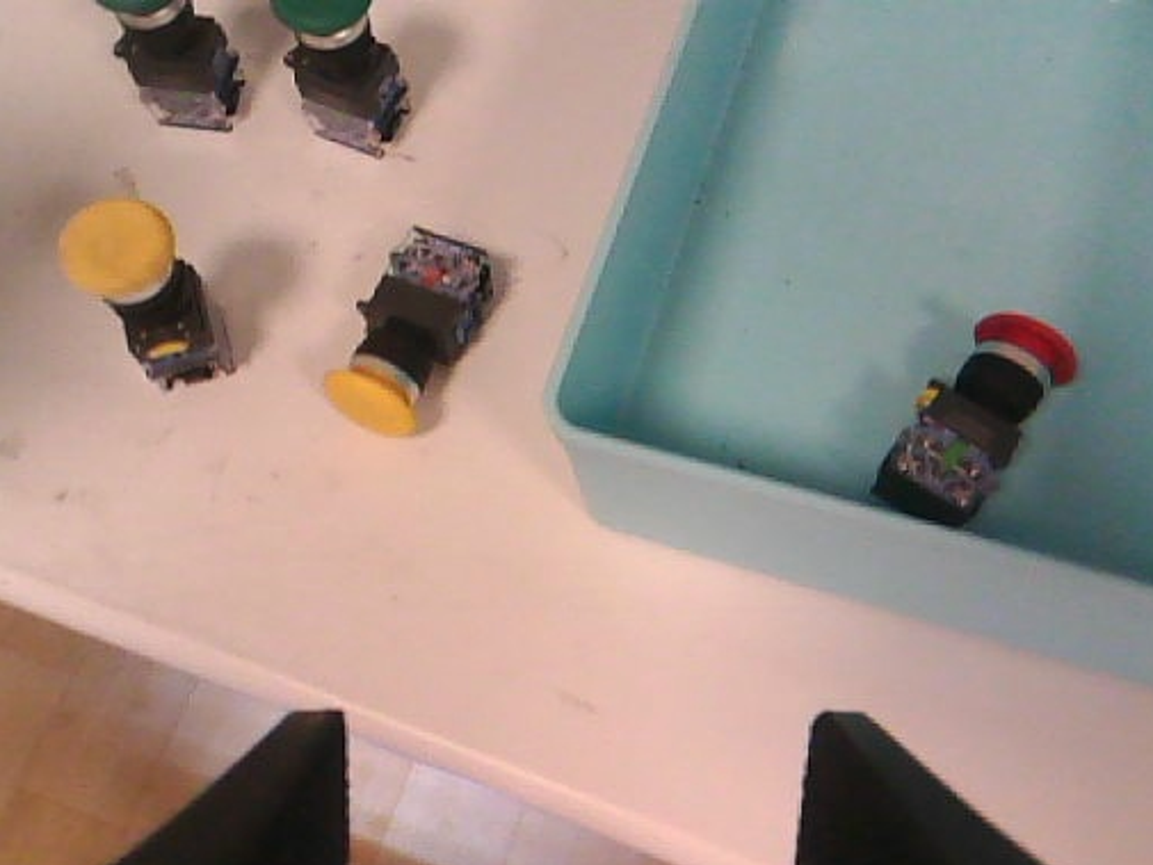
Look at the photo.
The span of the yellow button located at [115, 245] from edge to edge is 37 millimetres.
